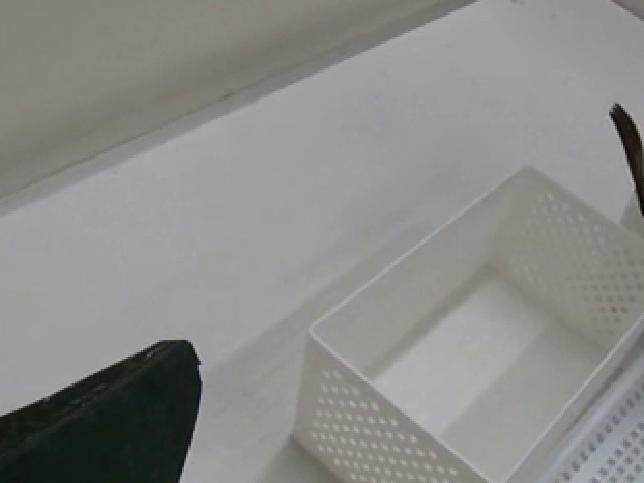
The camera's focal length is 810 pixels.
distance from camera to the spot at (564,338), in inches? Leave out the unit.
21.0

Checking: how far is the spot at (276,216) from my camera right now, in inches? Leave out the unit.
23.1

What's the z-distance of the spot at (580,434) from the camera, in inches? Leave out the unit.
17.2

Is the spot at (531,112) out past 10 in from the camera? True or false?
True.

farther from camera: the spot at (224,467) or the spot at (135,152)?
spot at (135,152)

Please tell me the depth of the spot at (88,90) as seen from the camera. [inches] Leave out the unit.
23.3

